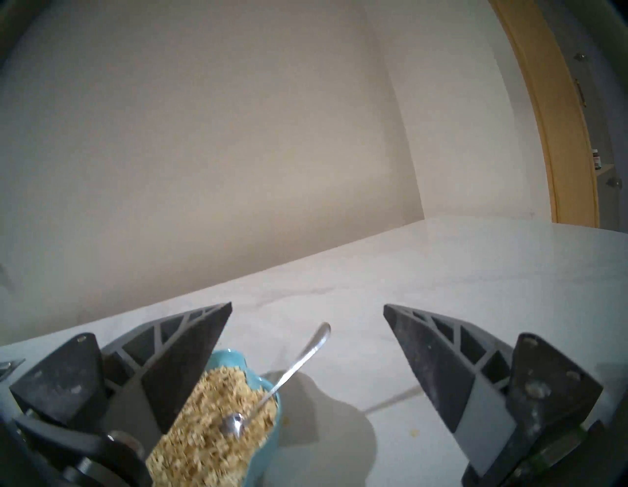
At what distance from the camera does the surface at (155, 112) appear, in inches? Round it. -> I'd estimate 33 in.
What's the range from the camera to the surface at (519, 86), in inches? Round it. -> 20 in.
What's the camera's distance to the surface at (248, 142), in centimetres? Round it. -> Roughly 93 cm from the viewpoint.
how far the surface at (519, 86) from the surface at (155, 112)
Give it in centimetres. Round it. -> About 123 cm, straight-line.
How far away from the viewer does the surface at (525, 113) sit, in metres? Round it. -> That's 0.52 m.
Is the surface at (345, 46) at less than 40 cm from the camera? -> No
